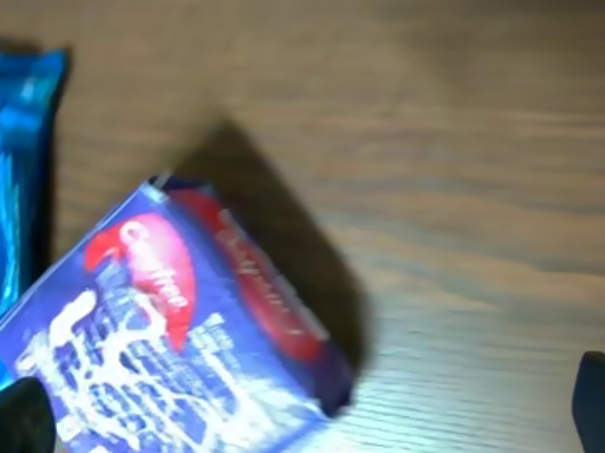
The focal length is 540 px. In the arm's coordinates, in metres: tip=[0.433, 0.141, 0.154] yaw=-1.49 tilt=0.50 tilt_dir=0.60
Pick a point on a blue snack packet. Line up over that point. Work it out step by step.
Blue snack packet: pixel (4, 84)
Going straight down, the gripper lands at: (390, 289)
Error right in the image ≈ -0.190 m
Error up in the image ≈ 0.100 m
Image right, in the arm's axes = (cos(yaw), sin(yaw)) = (cos(-1.49), sin(-1.49)) = (0.081, -0.997)
Image up, in the arm's axes = (-sin(yaw), cos(yaw)) = (0.997, 0.081)
Move = error right * image right + error up * image up = -0.190 * (0.081, -0.997) + 0.100 * (0.997, 0.081) = (0.084, 0.198) m
Goal = tip + move = (0.433, 0.141) + (0.084, 0.198) = (0.517, 0.339) m
Length of the move = sqrt(0.084^2 + 0.198^2) = 0.215 m
Lined up already (within 0.02 m)? 0.215 >= 0.02, so no
